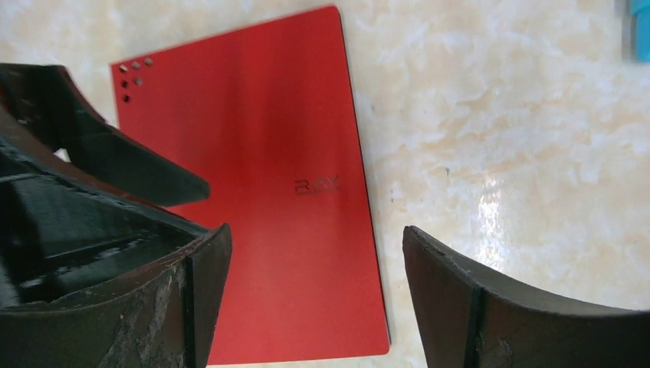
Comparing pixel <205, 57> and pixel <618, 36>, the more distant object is pixel <205, 57>.
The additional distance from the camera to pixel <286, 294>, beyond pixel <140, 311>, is 229 millimeters.
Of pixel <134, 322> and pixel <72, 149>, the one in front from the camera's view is pixel <134, 322>.
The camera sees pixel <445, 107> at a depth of 278 millimeters.
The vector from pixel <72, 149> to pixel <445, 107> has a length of 272 millimeters.
